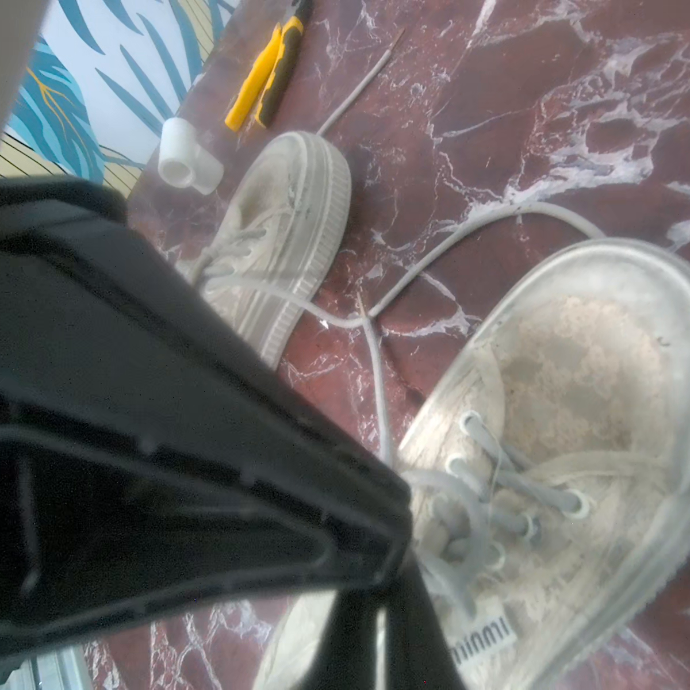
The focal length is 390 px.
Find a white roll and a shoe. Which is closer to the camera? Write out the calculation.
White roll: pixel (189, 166), depth ≈ 38.9 cm
Shoe: pixel (278, 238), depth ≈ 25.6 cm
Compare the depths: 25.6 < 38.9
Closer: shoe
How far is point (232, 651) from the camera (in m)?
0.227
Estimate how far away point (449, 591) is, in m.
0.115
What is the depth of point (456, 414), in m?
0.152
